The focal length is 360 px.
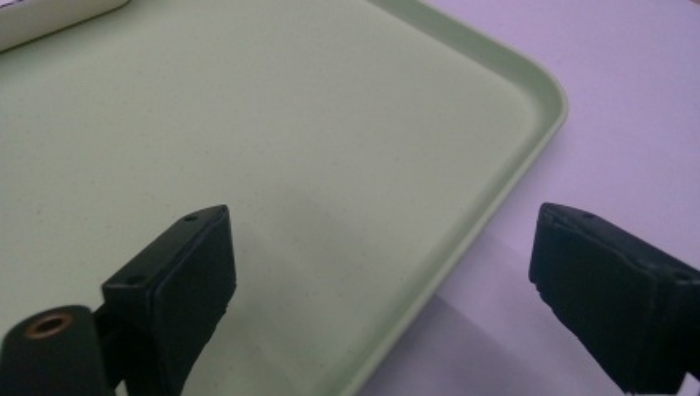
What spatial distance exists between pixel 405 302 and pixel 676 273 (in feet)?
0.236

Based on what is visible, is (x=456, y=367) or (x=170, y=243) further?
(x=456, y=367)

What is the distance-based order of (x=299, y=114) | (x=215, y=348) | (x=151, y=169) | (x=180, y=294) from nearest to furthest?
1. (x=180, y=294)
2. (x=215, y=348)
3. (x=151, y=169)
4. (x=299, y=114)

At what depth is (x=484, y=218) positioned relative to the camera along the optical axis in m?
0.129

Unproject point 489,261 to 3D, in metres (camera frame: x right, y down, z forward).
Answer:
(0.052, 0.024, 0.133)

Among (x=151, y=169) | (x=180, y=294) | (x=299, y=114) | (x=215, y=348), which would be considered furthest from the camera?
(x=299, y=114)

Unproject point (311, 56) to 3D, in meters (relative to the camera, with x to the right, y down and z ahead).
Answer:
(-0.019, -0.071, 0.181)

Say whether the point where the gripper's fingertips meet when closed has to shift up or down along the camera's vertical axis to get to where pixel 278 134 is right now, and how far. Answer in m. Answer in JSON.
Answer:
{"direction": "up", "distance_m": 0.033}

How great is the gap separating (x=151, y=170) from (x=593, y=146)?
0.661ft

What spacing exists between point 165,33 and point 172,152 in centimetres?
7.7

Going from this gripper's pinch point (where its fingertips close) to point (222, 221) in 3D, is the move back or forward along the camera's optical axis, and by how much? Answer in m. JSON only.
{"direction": "back", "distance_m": 0.031}

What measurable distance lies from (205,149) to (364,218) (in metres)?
0.068

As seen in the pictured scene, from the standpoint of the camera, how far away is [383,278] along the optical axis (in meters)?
0.123

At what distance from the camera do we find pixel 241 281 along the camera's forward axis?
0.115m

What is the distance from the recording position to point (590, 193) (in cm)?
16.0

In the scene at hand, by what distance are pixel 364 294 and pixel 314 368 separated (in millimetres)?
27

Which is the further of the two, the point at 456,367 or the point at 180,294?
the point at 456,367

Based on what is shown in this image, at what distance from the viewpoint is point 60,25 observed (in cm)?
16.7

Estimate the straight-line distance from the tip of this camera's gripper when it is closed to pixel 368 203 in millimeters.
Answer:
26

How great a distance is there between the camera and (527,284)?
131mm

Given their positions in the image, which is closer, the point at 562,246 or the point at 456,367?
the point at 562,246

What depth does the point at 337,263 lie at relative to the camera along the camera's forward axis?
12.3 cm

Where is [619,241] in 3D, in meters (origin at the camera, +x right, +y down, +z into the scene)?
(0.054, 0.009, 0.071)

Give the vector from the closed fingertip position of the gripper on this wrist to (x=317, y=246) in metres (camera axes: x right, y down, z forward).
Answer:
(-0.020, 0.011, 0.013)

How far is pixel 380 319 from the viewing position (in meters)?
0.115

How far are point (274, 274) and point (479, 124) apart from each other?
118 millimetres

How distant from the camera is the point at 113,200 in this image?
124 mm
